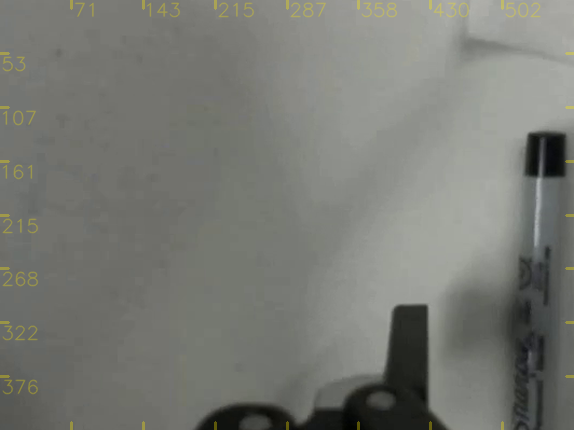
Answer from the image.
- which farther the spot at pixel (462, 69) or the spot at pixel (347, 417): The spot at pixel (462, 69).
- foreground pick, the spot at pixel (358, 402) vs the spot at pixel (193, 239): The spot at pixel (358, 402).
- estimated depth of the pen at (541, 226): 170mm.
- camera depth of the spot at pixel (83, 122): 167mm.
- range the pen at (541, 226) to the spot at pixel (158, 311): 85mm.
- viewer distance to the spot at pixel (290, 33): 164mm.
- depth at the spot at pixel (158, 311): 173mm.
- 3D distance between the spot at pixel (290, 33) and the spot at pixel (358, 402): 79mm.
